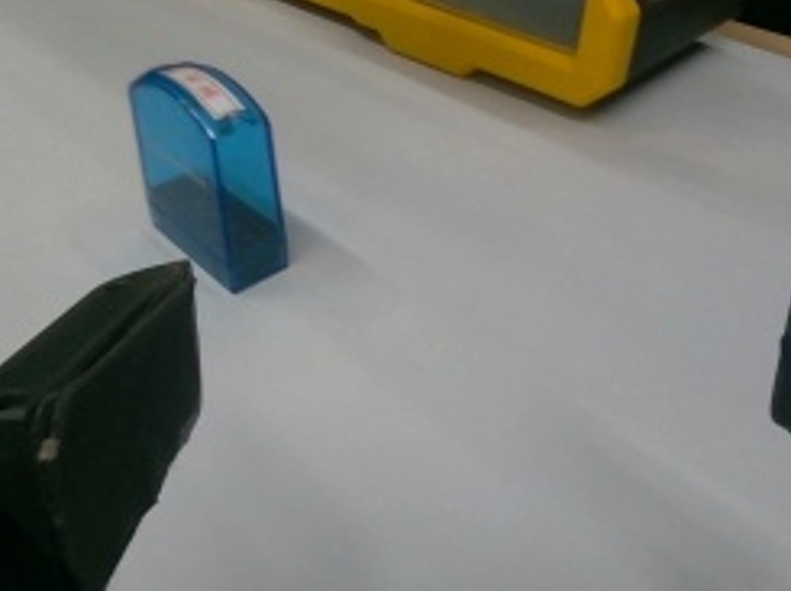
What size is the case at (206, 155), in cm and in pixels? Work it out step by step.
Physical size ≈ 6.7 cm
Edge pixels: (191, 63), (230, 289)
Apparent size = √((230 - 191)² + (289 - 63)²) = 229 px
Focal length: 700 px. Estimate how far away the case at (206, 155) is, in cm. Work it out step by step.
Distance = focal length × physical size / apparent size = 700 × 6.7 / 229 = 20.5 cm
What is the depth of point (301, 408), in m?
0.18
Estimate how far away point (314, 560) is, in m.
0.15
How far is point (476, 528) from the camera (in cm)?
15.6
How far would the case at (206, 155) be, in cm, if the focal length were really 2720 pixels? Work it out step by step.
Distance = focal length × physical size / apparent size = 2720 × 6.7 / 229 = 79.6 cm
